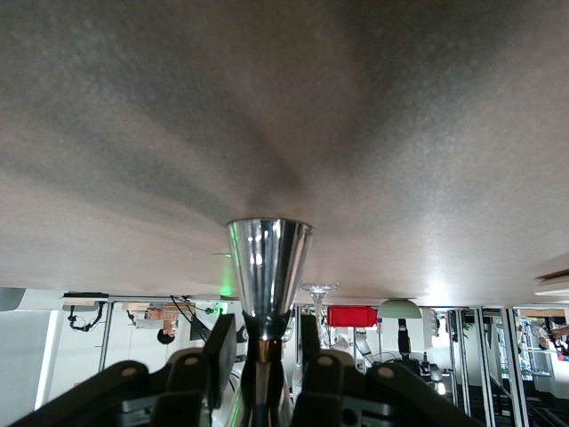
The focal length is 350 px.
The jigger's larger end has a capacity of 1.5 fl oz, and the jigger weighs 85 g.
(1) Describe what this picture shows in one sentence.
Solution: An upside-down wrist-camera view shows two black gripper fingers around a shiny metal double-cone jigger at a plain greyish surface, with a cluttered lab-like room in the background.
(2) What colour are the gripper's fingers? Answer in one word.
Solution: Black
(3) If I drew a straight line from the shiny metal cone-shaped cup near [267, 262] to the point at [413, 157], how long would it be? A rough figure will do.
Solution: Approximately 3 in.
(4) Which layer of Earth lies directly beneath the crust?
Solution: The mantle
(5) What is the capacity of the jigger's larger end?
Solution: The larger end has a capacity of 1.5 fl oz.
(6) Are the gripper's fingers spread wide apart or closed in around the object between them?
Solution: Closed in around it
